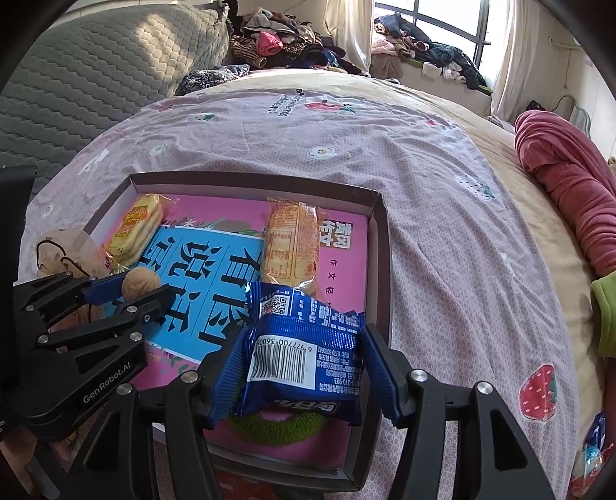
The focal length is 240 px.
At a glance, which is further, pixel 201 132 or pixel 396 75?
pixel 396 75

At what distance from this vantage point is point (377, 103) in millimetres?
493

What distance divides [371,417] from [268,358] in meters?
0.068

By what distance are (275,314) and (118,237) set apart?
0.594ft

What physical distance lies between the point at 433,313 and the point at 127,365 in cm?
20.2

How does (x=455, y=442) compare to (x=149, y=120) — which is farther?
(x=149, y=120)

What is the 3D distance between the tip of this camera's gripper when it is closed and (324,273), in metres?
0.064

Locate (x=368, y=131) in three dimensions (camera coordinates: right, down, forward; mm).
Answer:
(104, -229, 335)

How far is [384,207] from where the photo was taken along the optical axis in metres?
0.188

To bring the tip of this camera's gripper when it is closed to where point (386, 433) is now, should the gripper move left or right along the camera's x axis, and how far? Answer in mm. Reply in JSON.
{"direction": "right", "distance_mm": 49}

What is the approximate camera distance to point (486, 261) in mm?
195

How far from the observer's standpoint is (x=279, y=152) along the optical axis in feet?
0.920

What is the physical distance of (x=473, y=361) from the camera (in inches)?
5.36

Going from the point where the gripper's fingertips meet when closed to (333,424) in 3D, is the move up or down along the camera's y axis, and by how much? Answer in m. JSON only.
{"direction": "down", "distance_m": 0.056}

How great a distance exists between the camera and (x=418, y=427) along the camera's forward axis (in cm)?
4.7

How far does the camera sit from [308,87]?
0.632 metres

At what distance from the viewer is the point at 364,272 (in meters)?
0.182

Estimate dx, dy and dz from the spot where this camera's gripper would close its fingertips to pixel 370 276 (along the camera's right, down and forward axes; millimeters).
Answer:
(49, -31, 47)

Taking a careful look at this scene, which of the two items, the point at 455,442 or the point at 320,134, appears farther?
the point at 320,134

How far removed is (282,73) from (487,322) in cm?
129.4

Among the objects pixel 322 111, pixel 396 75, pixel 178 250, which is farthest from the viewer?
pixel 396 75

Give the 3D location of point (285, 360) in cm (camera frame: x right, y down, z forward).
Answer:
(-0.8, 3.8, 9.3)

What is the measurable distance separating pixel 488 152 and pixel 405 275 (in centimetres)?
56.7

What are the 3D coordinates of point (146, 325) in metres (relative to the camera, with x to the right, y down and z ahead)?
(-0.123, 0.044, 0.150)

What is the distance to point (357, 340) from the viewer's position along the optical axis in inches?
4.37

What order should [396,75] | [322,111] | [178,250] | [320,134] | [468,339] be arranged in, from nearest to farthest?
[468,339], [178,250], [320,134], [322,111], [396,75]

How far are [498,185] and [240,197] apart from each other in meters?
0.416
